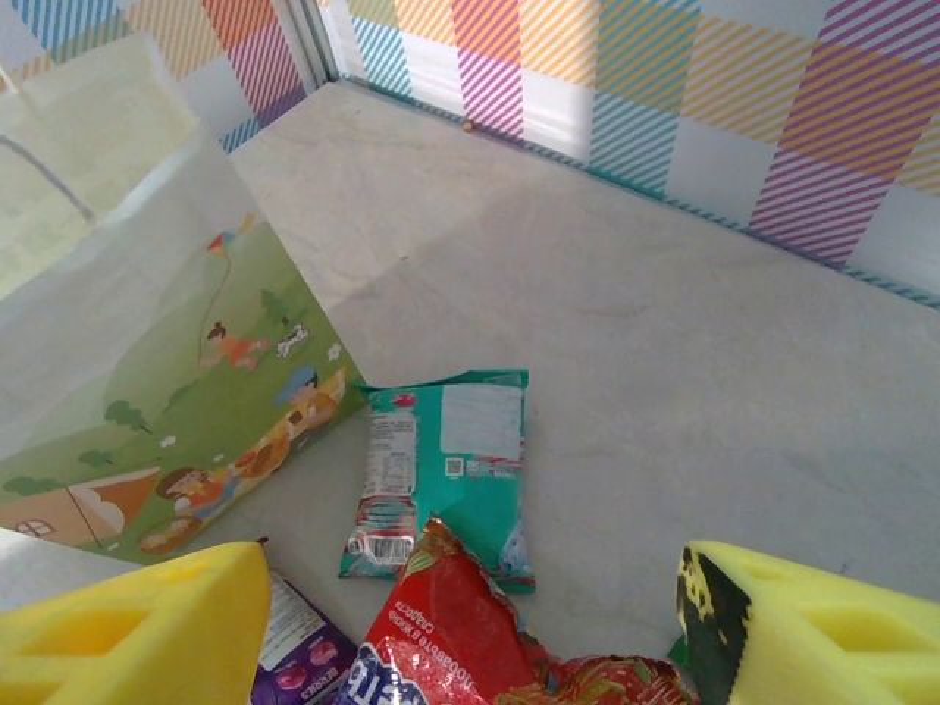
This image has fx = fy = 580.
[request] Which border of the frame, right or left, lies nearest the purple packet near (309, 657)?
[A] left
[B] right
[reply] [A]
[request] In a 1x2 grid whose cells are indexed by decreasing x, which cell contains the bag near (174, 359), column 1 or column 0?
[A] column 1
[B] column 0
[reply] [A]
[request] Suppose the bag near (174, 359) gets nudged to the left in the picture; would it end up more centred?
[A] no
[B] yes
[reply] [A]
